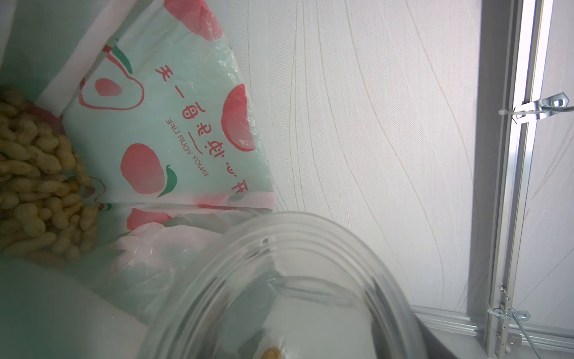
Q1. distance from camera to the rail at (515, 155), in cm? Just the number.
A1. 31.7

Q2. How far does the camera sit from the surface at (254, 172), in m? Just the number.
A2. 0.218

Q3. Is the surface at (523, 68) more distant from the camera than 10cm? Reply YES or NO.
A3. YES

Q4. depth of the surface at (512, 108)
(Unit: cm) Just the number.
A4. 29.8

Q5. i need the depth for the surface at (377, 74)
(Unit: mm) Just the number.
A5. 401

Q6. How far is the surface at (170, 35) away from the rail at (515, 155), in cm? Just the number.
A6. 48.1

